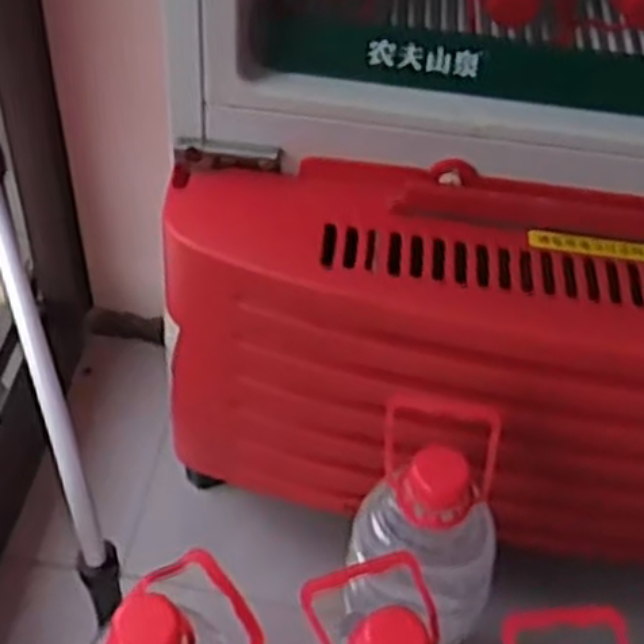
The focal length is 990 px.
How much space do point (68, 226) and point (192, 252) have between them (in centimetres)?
29.0

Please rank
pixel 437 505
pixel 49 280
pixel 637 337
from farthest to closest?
pixel 49 280
pixel 637 337
pixel 437 505

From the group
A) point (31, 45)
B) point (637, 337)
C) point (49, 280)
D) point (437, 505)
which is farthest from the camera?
point (49, 280)

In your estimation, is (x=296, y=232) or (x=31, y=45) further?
(x=31, y=45)

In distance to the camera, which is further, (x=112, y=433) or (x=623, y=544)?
(x=112, y=433)

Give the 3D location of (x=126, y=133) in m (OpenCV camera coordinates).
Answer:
(-0.156, -0.151, 0.783)

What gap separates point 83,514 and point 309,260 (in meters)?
0.215

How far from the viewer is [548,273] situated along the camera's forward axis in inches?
23.84

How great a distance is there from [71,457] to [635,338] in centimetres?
35.5

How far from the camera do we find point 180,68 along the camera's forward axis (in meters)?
0.575

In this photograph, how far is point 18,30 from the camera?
0.664 m

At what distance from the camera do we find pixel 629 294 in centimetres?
59.9

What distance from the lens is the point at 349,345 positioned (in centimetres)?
61.9

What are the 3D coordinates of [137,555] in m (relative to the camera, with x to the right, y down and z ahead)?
(-0.154, 0.194, 0.851)

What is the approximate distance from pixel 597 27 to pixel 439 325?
0.225 m

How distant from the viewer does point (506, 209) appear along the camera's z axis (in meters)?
0.616

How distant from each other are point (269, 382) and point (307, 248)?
0.361 ft

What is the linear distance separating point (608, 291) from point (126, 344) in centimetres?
51.2

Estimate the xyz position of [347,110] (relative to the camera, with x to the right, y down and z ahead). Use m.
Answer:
(0.016, -0.131, 0.600)

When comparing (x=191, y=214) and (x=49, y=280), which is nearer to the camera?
(x=191, y=214)

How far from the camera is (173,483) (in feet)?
2.867

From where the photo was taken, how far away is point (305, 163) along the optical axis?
2.042 ft

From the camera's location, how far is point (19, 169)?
71.2 cm
